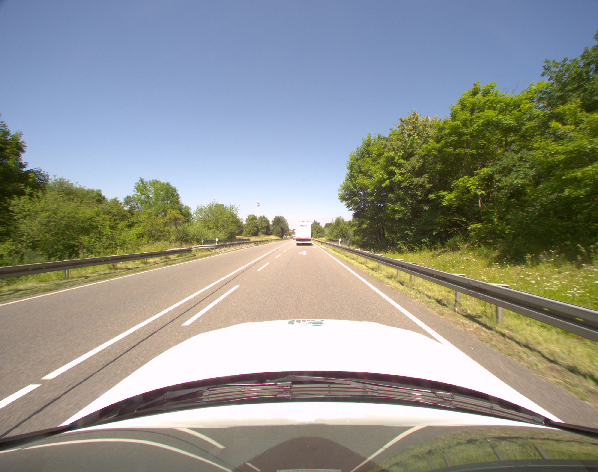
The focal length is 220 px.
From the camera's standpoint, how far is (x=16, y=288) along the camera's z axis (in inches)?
251

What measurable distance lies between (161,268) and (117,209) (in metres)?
21.3

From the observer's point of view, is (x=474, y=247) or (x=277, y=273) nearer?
(x=277, y=273)

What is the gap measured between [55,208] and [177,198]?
28177 millimetres

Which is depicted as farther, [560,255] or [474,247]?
[474,247]

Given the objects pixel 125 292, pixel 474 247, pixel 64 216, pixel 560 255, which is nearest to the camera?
pixel 125 292

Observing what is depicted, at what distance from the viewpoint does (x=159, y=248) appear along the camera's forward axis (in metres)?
16.5

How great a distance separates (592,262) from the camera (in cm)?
592

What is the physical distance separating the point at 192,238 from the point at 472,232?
22.9 metres

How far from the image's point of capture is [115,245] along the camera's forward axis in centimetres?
1377

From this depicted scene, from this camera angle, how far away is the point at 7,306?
5040mm

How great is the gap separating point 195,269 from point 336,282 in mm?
7001

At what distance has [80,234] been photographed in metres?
12.6

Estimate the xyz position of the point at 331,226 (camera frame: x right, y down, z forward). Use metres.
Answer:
(7.08, -2.00, 56.38)

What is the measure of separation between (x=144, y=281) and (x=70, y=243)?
813 centimetres

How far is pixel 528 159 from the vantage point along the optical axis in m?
7.06

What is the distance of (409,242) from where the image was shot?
1545 centimetres

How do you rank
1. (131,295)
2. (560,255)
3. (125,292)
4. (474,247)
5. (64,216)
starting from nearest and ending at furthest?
(131,295), (125,292), (560,255), (474,247), (64,216)

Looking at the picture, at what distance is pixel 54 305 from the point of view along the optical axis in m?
5.12

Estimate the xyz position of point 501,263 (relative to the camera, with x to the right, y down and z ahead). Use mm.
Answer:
(7294, 1044, 8239)

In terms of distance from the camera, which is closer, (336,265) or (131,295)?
(131,295)

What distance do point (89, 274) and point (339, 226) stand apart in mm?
41553

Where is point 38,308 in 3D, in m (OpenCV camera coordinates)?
(-5.79, 1.59, 4.89)
